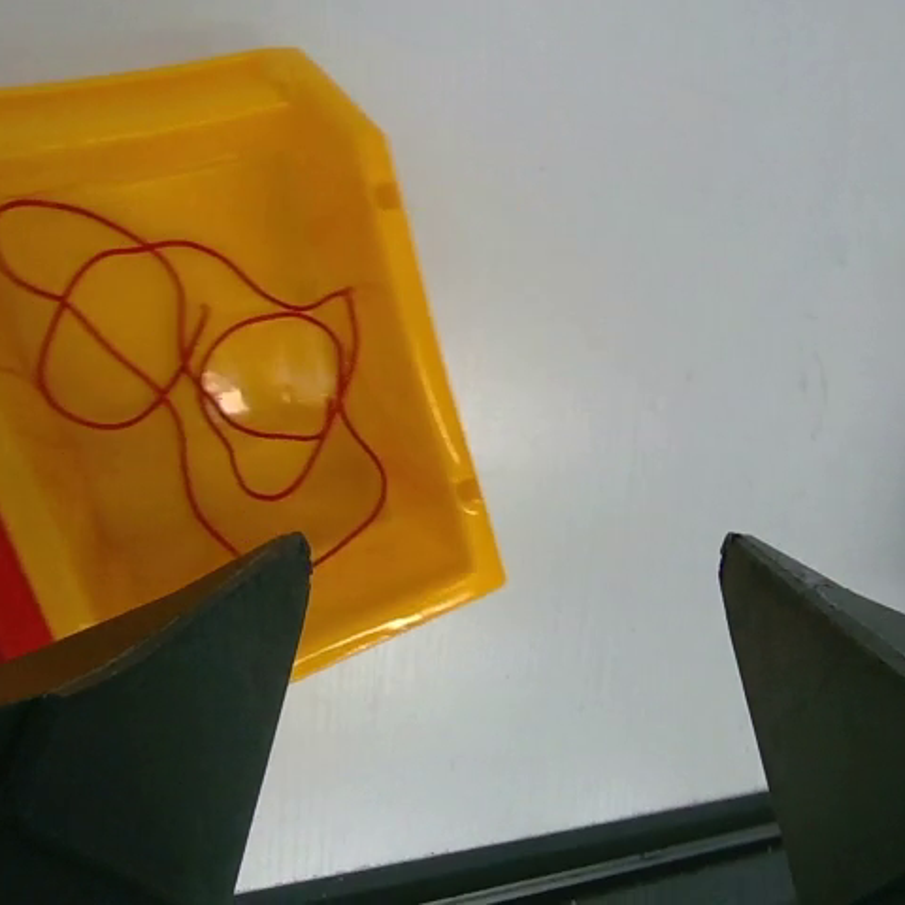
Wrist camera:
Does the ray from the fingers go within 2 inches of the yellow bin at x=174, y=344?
nope

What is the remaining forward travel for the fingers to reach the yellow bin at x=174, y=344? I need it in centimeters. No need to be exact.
11 centimeters

